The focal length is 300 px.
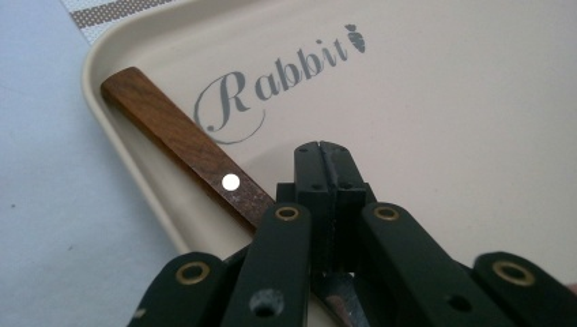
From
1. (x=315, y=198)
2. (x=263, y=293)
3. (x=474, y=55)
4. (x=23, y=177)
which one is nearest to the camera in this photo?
(x=263, y=293)

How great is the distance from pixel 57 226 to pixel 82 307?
2.8 centimetres

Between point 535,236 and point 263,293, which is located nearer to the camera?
point 263,293

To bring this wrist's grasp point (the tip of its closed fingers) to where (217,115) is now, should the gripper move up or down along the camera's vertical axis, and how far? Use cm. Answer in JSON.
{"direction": "up", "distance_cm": 2.2}

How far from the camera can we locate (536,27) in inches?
7.42

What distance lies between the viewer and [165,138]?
0.10 meters

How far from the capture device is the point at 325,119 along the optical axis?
13.1cm

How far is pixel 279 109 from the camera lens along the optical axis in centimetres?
12.9

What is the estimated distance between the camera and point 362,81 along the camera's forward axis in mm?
145

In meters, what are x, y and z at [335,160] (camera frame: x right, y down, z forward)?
(0.014, -0.001, 0.090)

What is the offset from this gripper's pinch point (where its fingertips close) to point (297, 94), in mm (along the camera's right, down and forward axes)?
(-6, -33, 23)

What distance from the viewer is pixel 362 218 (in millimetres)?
73

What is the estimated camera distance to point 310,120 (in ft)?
0.43

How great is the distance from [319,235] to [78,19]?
14.7cm

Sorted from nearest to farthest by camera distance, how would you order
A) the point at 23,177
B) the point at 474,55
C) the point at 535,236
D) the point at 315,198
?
the point at 315,198 → the point at 23,177 → the point at 535,236 → the point at 474,55

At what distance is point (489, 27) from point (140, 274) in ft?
0.74

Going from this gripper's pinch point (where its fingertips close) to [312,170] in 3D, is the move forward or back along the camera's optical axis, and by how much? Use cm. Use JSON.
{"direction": "back", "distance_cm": 2.5}

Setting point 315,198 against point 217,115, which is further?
point 217,115

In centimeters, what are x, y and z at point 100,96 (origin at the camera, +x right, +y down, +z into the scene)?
(-6.9, -2.5, 10.7)

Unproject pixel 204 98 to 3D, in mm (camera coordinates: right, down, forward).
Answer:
(-35, -27, 125)

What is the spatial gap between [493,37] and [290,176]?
0.522 feet

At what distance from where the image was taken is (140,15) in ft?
0.41

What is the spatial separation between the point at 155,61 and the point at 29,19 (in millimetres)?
61

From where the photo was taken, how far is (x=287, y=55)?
0.14 meters

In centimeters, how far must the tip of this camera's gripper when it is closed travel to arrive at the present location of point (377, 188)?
3.0

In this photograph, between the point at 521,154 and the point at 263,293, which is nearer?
the point at 263,293

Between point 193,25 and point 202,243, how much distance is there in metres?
0.10
